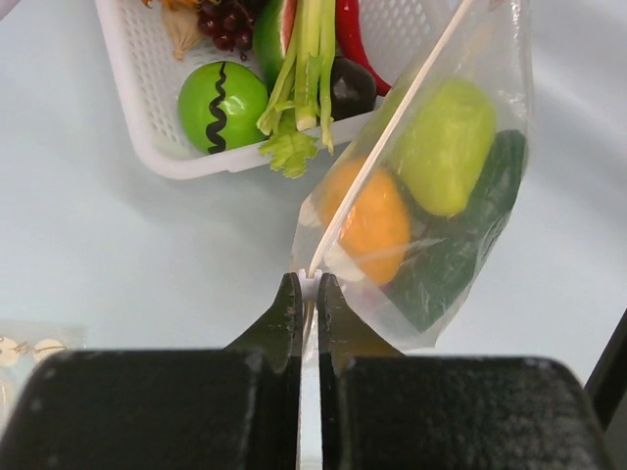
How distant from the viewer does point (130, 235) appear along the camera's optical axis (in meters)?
0.371

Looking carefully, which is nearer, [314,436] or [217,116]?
[314,436]

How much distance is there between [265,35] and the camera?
0.347 meters

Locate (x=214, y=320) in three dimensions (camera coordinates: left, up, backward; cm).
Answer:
(9.8, -8.5, -36.0)

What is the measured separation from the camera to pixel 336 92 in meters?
0.339

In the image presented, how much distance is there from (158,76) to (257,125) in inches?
4.41

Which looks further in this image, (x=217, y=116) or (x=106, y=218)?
(x=106, y=218)

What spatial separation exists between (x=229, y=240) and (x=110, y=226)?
0.389 feet

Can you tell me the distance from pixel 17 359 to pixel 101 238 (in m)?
0.130

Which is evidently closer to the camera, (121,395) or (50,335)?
(121,395)

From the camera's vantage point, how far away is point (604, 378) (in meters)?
0.370

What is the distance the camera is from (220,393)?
0.031 metres

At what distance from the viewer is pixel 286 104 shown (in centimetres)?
29.7

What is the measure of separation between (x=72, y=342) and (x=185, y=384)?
1.291ft

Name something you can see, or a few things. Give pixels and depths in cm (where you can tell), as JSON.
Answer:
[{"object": "green striped ball", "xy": [220, 107], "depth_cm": 30.6}, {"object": "zipper", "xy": [373, 157]}]

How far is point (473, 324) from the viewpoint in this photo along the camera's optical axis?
36.8cm

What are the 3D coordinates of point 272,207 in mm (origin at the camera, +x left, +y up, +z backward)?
(44, 24, -383)

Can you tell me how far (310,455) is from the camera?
0.333 metres
